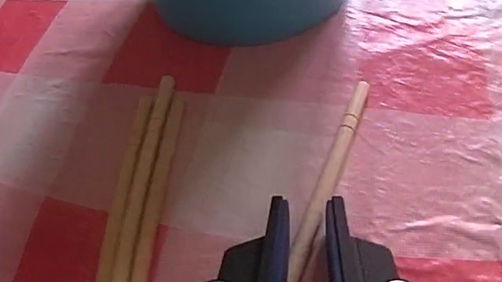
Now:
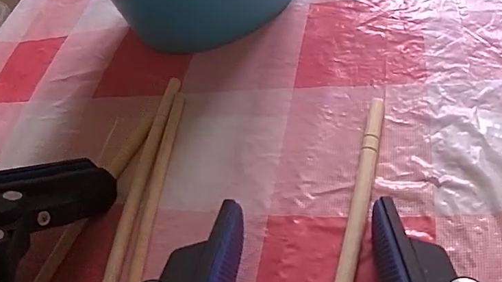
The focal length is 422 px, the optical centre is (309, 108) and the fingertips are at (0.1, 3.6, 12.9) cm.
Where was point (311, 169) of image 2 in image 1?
[384, 203]
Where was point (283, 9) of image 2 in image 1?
[333, 14]
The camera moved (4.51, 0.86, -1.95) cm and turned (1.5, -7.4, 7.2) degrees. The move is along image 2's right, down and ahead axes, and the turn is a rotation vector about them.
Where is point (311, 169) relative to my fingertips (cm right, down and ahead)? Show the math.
In image 1: (384, 203)
Lens distortion: small
Corrected for the turn = (384, 203) rotated by (-1.5, 7.4, -7.2) degrees = (455, 204)
Disparity in x = 455 - 311 = 144 px
Pixels from centre = 455 - 309 = 146 px
Depth = (focal length * move right - pixels from centre * move ahead) / disparity = (422 * 4.51 - 146 * (-1.95)) / 144 = (1903.22 - (-284.7)) / 144 = 2187.92 / 144 = 15.2 cm
Right of the camera = (x - centre x) * depth / focal length = (311 - 309) * 15.2 / 422 = 0.1 cm
Down from the camera = (y - centre y) * depth / focal length = (169 - 108) * 15.2 / 422 = 2.2 cm
Offset = (right, down, depth) - fingertips = (0.1, 2.2, 15.2) - (0.1, 3.6, 12.9) = (0.0, -1.4, 2.3) cm
Would closing now pinch that exact spot? no
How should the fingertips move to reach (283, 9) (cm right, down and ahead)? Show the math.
In image 1: (333, 14)
Lens distortion: small
Corrected for the turn = (333, 14) rotated by (-1.5, 7.4, -7.2) degrees = (376, 19)
Disparity in x = 376 - 283 = 93 px
Pixels from centre = 376 - 309 = 67 px
Depth = (focal length * move right - pixels from centre * move ahead) / disparity = (422 * 4.51 - 67 * (-1.95)) / 93 = (1903.22 - (-130.65)) / 93 = 2033.87 / 93 = 21.9 cm
Right of the camera = (x - centre x) * depth / focal length = (283 - 309) * 21.9 / 422 = -1.3 cm
Down from the camera = (y - centre y) * depth / focal length = (9 - 108) * 21.9 / 422 = -5.1 cm
Offset = (right, down, depth) - fingertips = (-1.3, -5.1, 21.9) - (0.1, 3.6, 12.9) = (-1.4, -8.7, 9.0) cm
Would closing now pinch that exact spot? no
